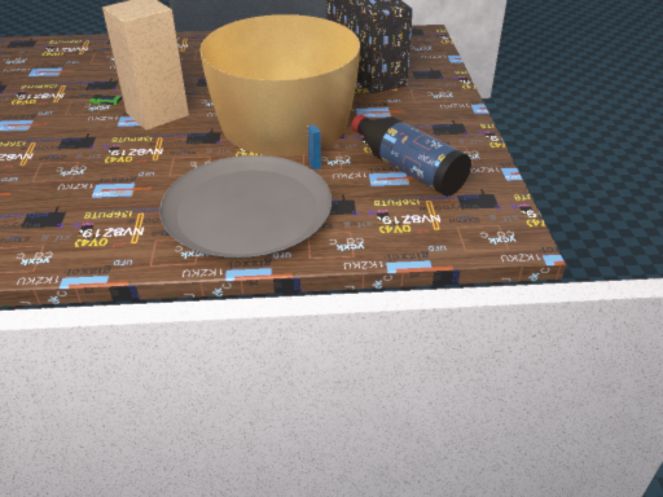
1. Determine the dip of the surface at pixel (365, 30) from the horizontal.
Around 90°
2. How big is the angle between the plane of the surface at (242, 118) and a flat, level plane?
Around 82°
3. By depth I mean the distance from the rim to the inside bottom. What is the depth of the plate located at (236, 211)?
Around 1.4 cm
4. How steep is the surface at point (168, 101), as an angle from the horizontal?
Around 90°
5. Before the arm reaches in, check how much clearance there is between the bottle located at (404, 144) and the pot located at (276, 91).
Around 1.8 cm
